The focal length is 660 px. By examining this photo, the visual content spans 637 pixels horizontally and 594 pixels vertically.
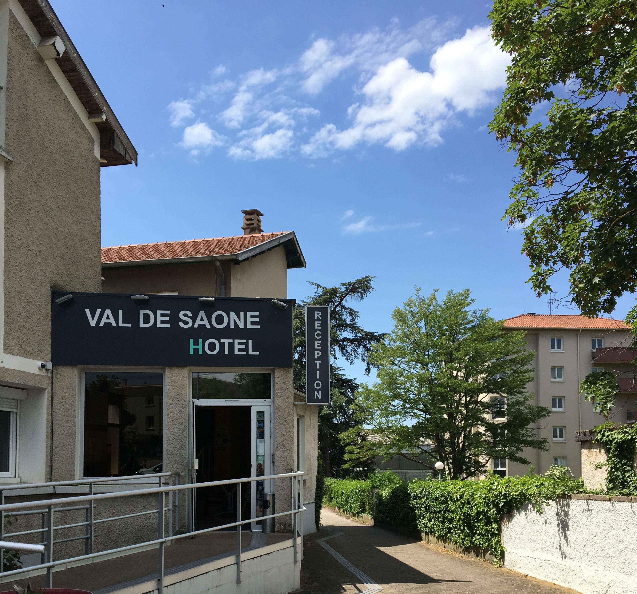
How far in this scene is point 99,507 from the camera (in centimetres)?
783

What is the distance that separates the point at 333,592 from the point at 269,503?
165 cm

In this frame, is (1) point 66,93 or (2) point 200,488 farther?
(1) point 66,93

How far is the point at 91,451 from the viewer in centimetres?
1028

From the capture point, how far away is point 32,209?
9.65 metres

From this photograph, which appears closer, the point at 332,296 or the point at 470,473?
the point at 470,473

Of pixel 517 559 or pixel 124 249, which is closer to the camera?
pixel 517 559

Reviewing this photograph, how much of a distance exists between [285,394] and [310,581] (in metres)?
2.92

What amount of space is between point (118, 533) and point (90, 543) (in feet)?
0.98

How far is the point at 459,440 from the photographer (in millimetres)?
31266

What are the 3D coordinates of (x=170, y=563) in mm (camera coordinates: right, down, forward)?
(-1503, 2715, 6711)

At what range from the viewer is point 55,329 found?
10.2 m

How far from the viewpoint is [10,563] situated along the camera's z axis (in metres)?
5.89

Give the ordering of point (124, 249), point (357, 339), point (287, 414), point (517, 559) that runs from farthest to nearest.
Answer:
point (357, 339) → point (124, 249) → point (517, 559) → point (287, 414)

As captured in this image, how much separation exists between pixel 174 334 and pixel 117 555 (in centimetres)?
479

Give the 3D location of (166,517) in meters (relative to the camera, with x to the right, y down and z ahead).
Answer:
(-1.62, 2.34, 6.99)

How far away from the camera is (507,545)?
551 inches

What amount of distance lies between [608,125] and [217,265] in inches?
331

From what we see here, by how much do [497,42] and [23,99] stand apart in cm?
861

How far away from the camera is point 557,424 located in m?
47.1

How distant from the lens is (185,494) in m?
9.55

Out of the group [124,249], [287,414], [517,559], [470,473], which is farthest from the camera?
[470,473]

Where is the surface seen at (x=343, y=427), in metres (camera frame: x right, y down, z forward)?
(1.40, 7.29, 36.81)
